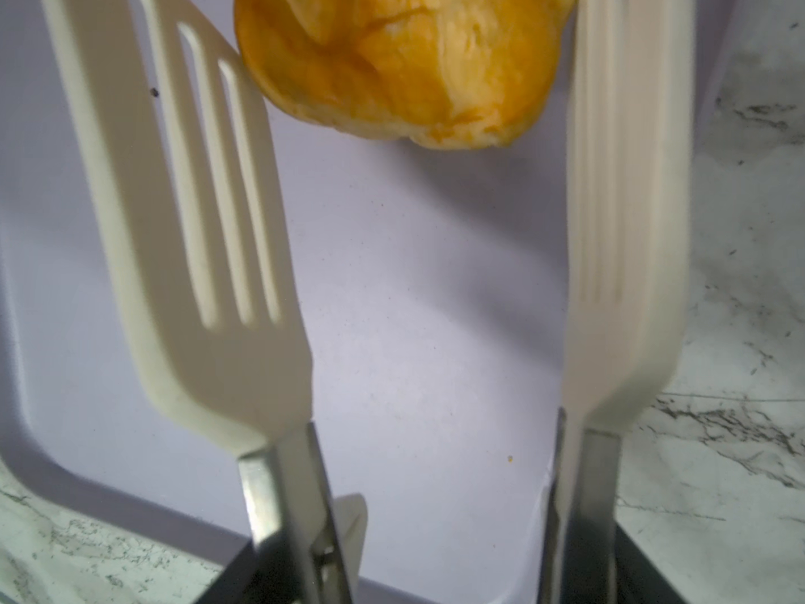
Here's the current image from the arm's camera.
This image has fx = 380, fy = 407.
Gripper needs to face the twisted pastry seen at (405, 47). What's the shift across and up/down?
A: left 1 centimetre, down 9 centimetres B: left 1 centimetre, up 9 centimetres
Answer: B
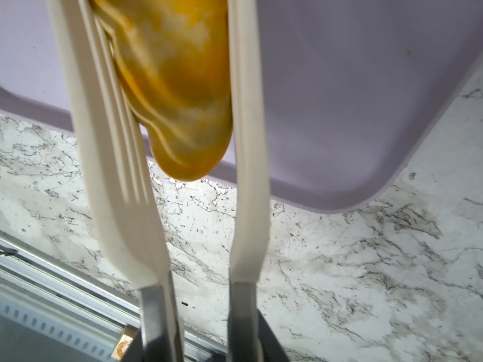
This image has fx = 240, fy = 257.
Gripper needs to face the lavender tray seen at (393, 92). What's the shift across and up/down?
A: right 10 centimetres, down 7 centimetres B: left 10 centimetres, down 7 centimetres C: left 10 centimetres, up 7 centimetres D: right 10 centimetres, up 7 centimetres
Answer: D
